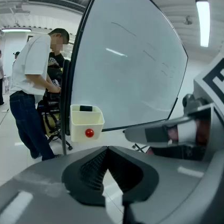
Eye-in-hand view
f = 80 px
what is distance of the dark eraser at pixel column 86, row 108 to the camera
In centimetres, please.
32.7 centimetres
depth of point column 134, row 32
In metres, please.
0.261 metres
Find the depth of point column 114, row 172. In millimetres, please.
91 millimetres
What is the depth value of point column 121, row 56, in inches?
11.7 inches
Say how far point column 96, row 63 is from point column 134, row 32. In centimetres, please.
24.4 centimetres
